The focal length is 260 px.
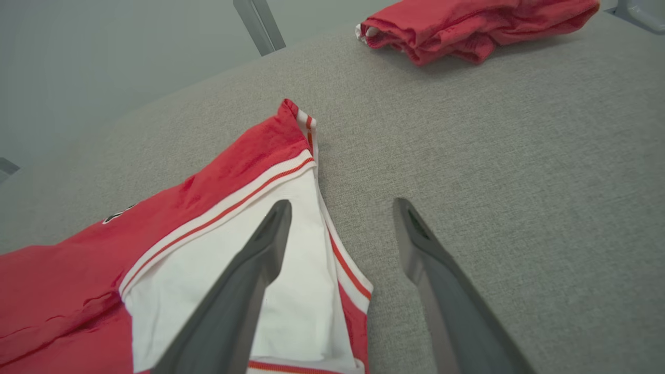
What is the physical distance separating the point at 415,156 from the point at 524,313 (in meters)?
0.113

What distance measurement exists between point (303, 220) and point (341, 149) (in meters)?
0.071

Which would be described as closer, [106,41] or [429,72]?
[429,72]

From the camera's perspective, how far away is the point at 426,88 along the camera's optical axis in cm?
22.7

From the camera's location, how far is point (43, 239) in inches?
10.66

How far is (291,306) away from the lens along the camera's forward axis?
0.147 m

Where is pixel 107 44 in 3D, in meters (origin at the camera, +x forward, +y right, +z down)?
(0.618, -0.563, -0.359)

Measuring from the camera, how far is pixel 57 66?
635 mm

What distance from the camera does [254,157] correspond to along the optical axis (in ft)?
0.672

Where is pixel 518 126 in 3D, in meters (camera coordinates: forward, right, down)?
(0.180, 0.135, -0.043)

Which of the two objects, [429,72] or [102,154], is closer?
[429,72]

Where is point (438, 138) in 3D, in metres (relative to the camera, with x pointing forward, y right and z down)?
(0.192, 0.081, -0.036)

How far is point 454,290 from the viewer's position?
6.6 cm

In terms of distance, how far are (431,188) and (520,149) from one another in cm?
6.6

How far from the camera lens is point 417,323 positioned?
0.138m

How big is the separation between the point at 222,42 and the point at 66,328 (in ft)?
2.235

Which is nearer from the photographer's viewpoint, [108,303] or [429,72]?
[108,303]

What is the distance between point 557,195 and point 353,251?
128mm

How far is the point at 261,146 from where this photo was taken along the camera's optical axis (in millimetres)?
204

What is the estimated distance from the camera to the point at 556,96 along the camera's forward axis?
0.612 ft

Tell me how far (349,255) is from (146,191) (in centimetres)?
22.2

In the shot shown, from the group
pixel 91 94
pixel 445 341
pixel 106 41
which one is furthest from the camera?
pixel 91 94

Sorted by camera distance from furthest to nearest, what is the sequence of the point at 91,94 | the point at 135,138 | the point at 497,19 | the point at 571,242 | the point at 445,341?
the point at 91,94 > the point at 135,138 > the point at 497,19 > the point at 571,242 > the point at 445,341
